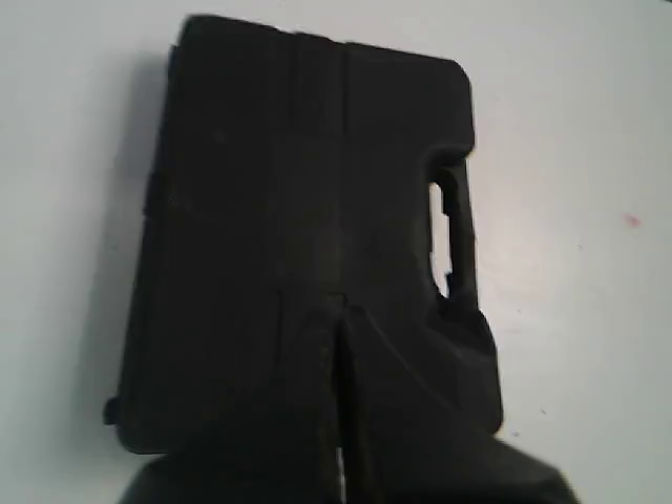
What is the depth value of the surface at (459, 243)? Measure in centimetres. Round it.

About 34 cm.

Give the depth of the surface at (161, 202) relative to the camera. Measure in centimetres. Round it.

About 29 cm.

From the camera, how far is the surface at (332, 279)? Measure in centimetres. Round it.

About 30 cm.

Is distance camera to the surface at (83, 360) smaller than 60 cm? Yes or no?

Yes.

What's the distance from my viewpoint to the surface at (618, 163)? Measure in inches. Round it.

About 19 in.

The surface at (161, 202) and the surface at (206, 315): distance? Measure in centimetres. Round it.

About 7 cm.

